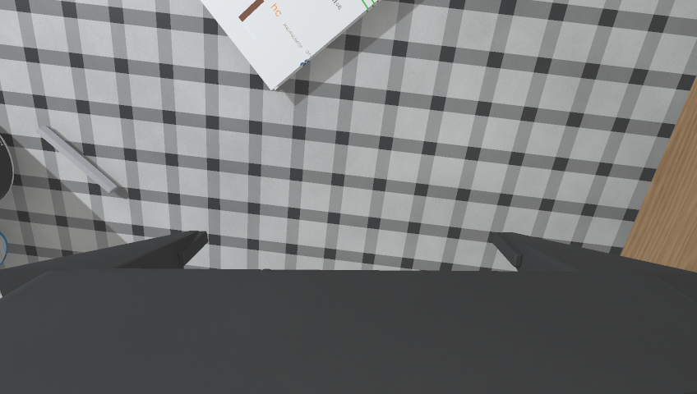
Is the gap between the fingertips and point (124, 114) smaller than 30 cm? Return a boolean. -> true
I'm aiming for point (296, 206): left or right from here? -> left
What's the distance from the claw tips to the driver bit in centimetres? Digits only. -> 18.4
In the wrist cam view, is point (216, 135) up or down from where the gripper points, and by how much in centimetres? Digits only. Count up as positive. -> +2.6
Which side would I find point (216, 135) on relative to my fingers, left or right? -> left
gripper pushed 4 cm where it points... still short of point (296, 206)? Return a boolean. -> true
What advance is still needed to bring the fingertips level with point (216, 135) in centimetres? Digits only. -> 8.6
